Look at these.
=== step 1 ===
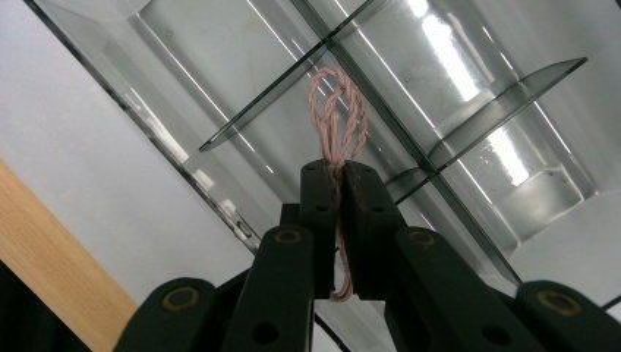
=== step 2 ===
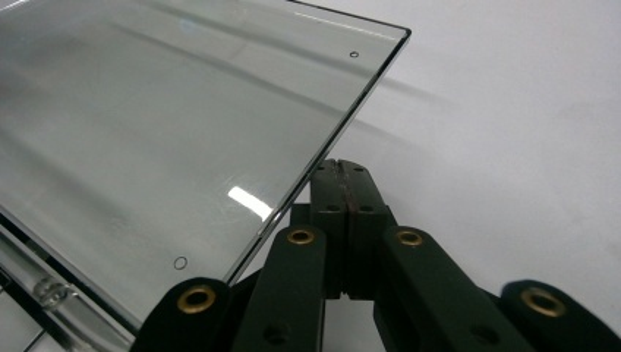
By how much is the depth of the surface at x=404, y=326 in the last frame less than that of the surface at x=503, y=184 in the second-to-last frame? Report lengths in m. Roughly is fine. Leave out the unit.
0.08
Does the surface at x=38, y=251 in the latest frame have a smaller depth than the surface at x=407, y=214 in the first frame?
yes
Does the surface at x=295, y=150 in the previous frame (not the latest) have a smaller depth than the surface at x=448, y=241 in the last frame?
no
